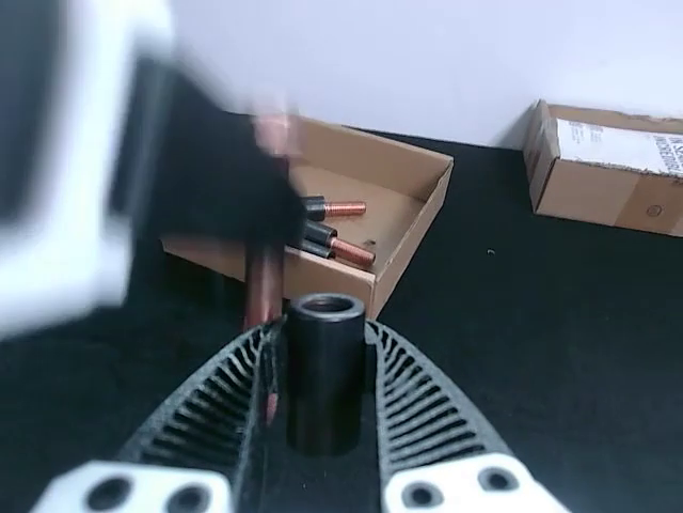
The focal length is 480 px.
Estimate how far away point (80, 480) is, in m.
0.077
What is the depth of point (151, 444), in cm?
8.9
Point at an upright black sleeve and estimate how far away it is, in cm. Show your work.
Position in the image: (322, 373)
Opposite edges: (323, 293), (329, 455)
Size in the image = sqrt((329 - 323)^2 + (455 - 293)^2) = 162 px
Real size: about 4.4 cm
Depth = focal length * real size / size in the image = 480 * 4.4 / 162 = 13.0 cm
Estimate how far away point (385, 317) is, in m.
0.298
